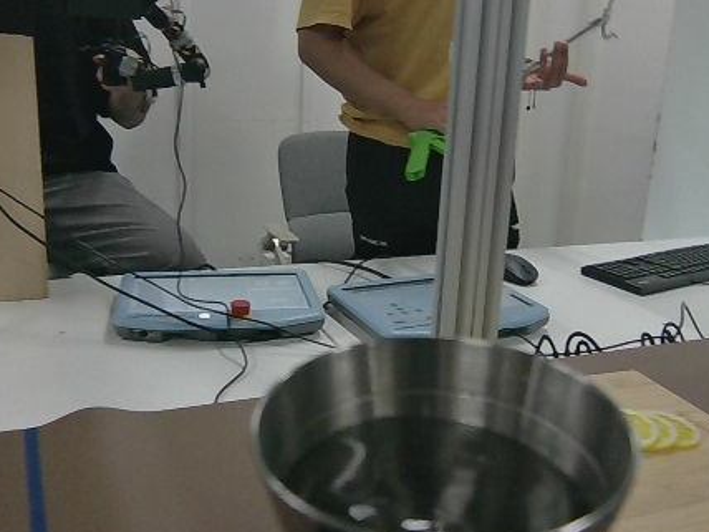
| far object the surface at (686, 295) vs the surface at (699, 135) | the surface at (699, 135) |
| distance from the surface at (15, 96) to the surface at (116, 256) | 15.2 inches |
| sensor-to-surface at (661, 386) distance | 29.6 inches |
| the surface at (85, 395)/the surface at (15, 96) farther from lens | the surface at (15, 96) |
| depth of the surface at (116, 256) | 55.7 inches |
